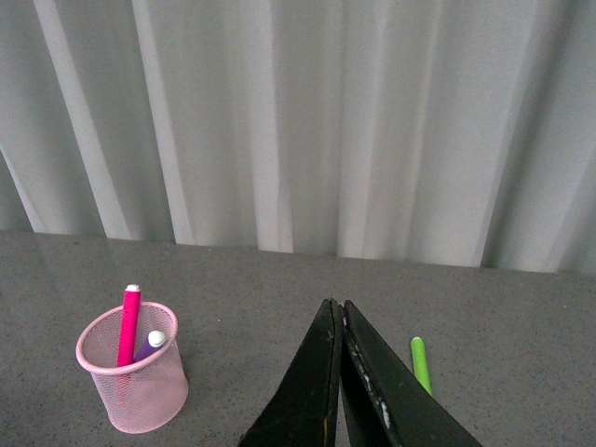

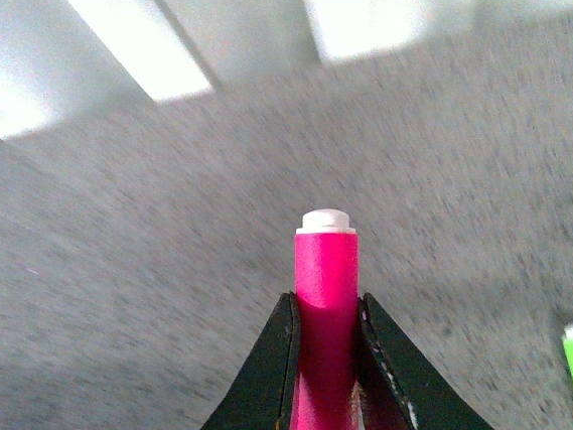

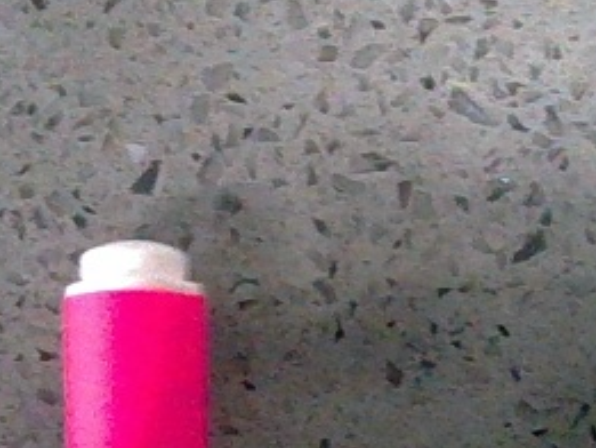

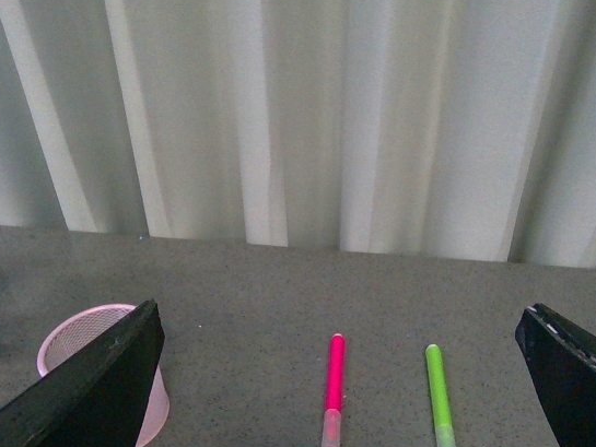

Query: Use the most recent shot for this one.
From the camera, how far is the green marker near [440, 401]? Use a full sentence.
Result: The distance from the camera to the green marker near [440, 401] is 39.9 centimetres.
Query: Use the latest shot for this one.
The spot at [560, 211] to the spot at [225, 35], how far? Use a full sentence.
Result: Going straight from the spot at [560, 211] to the spot at [225, 35] covers 49.4 centimetres.
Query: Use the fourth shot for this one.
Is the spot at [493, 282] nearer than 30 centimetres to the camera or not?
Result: No
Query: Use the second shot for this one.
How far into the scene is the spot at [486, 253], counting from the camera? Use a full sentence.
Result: The picture puts the spot at [486, 253] at a depth of 19.4 centimetres.
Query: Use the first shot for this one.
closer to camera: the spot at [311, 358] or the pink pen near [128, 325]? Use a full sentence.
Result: Between the spot at [311, 358] and the pink pen near [128, 325], the one closer to the camera is the spot at [311, 358].
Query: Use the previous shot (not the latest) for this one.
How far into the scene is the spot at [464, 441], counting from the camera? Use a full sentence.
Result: As far as I can tell, the spot at [464, 441] is 10.4 centimetres from the camera.
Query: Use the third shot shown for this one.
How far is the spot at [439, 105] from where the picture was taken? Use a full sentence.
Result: The spot at [439, 105] lies at roughly 11.1 centimetres from the camera.
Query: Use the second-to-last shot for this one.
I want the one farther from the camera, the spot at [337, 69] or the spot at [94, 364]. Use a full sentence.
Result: Depth comparison of the spot at [337, 69] and the spot at [94, 364]: the farther is the spot at [337, 69].
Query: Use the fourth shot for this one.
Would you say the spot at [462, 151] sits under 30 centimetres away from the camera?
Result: No
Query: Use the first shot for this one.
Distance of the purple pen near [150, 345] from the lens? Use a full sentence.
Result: The z-distance from the camera to the purple pen near [150, 345] is 32.1 centimetres.
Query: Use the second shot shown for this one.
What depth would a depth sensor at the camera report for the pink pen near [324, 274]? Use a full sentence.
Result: The range from the camera to the pink pen near [324, 274] is 8.7 centimetres.
